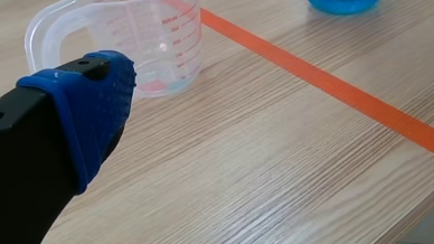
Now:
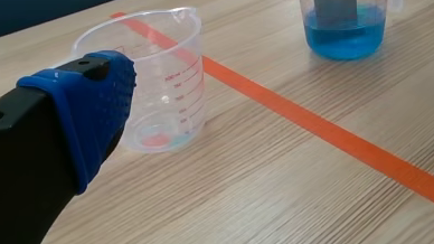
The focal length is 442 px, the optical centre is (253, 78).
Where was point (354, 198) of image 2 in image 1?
[345, 142]
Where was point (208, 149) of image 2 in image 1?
[204, 95]
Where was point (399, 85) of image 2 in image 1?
[396, 39]
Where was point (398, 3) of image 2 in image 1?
out of view
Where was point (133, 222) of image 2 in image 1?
[130, 160]
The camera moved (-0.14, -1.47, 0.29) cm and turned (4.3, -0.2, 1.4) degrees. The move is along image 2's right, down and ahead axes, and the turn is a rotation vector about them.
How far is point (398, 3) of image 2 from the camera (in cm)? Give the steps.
Match in image 1: out of view, so can't triangulate
Estimated depth ≈ 52.2 cm
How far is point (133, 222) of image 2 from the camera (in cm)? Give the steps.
Match in image 1: (130, 160)
Lens distortion: small
Corrected for the turn = (130, 160) rotated by (-4.3, 0.2, -1.4) degrees = (132, 198)
Disparity in y = 198 − 222 = -24 px
Pixels from centre = 198 − 78 = 120 px
Depth = (focal length × move down − pixels from centre × move ahead) ÷ disparity = (442 × (-1.47) − 120 × 0.29) ÷ (-24) = (-649.74 − 34.8) ÷ (-24) = -684.54 ÷ (-24) = 28.5 cm
